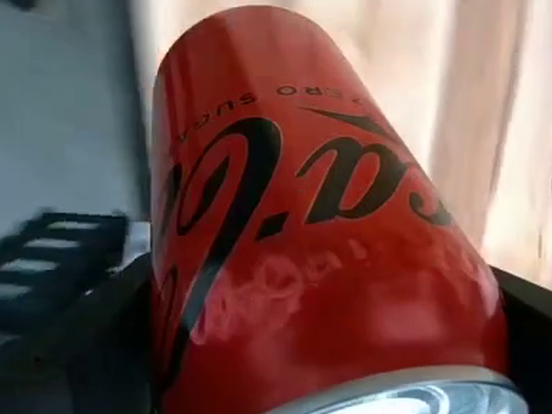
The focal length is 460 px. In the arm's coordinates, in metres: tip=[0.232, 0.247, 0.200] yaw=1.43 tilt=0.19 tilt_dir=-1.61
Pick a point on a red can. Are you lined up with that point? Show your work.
Red can: at (313, 267)
Spot straight below the gripper: (325, 273)
Gap right in the picture ≈ 0.001 m
Gap up in the picture ≈ 0.022 m
Picture right, in the arm's axes = (cos(yaw), sin(yaw)) = (cos(1.43), sin(1.43)) = (0.140, 0.990)
Picture up, in the arm's axes = (-sin(yaw), cos(yaw)) = (-0.990, 0.140)
Move = gap right × picture right + gap up × picture up = 0.001 × (0.140, 0.990) + 0.022 × (-0.990, 0.140) = (-0.022, 0.004) m
New position = tip + move = (0.232, 0.247) + (-0.022, 0.004) = (0.210, 0.251) m
Length of the move = √((-0.022)² + 0.004²) = 0.022 m
Lined up (within 0.02 m)? 0.022 ≥ 0.02, so no
